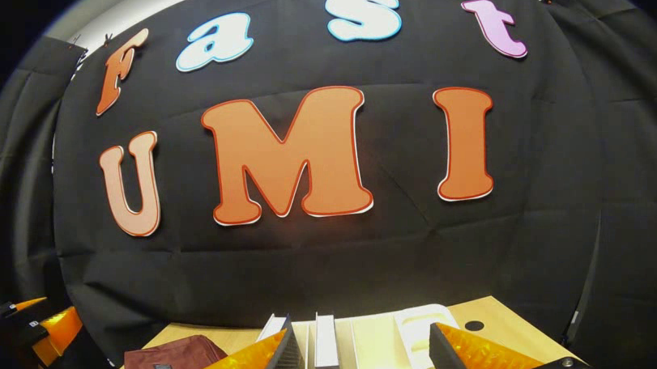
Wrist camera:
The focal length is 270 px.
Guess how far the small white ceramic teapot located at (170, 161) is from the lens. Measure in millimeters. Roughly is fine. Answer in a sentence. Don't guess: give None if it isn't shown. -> None
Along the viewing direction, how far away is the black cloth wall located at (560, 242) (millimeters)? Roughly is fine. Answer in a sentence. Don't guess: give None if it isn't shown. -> In camera coordinates, the black cloth wall located at (560, 242) has a depth of 527 mm.
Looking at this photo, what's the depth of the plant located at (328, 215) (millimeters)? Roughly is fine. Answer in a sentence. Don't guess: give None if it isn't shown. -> None
